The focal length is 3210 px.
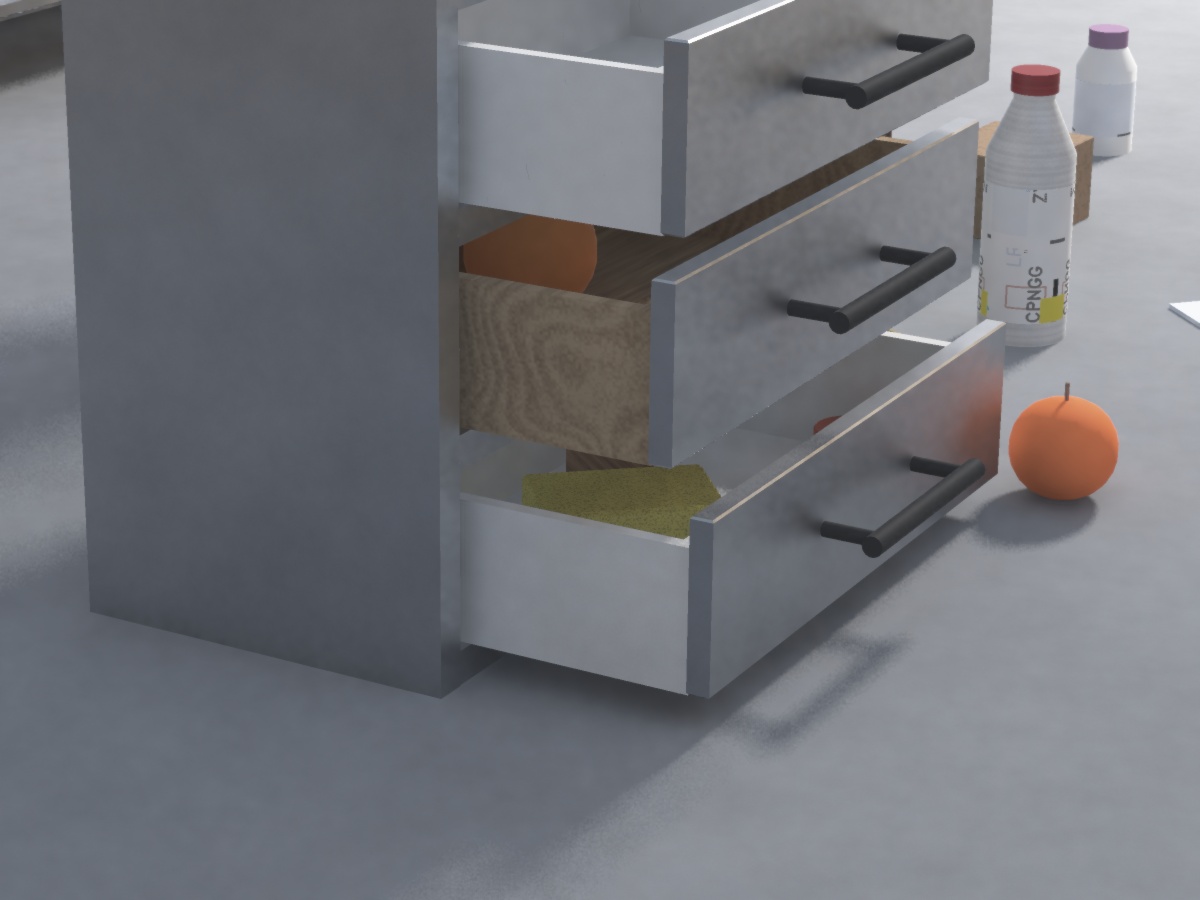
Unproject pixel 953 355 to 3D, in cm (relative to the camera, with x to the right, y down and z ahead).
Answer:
(18.3, -4.9, 165.7)

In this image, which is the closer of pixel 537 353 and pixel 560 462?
pixel 537 353

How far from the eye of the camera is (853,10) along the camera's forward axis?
150.9 cm

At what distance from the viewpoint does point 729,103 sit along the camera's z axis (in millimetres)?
1411

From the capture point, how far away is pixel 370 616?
1.511 meters

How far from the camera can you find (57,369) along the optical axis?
6.400ft

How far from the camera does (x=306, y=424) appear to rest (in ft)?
4.907

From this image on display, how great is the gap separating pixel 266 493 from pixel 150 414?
0.237 ft

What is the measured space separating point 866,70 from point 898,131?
0.993m

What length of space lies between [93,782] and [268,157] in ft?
0.960

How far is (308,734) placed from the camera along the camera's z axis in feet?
4.812

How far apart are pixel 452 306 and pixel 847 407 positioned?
1.235 ft

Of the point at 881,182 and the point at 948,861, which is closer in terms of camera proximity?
the point at 948,861

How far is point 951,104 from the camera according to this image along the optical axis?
8.544 ft

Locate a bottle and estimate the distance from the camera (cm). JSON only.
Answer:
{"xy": [1028, 214], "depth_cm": 198.3}

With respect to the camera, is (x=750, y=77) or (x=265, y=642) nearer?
(x=750, y=77)

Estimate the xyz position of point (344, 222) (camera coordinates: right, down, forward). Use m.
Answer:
(-0.115, -0.103, 1.450)

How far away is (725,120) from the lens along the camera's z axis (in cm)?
141.0
